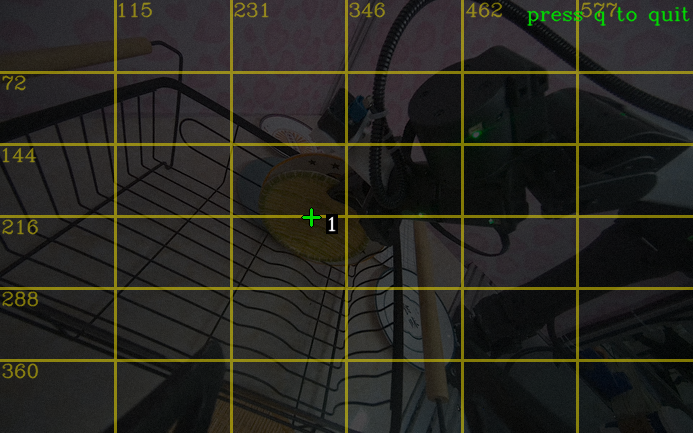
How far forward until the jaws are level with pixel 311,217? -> 28.0 cm in the pointing direction.
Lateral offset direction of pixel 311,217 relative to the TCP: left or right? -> Looks like left.
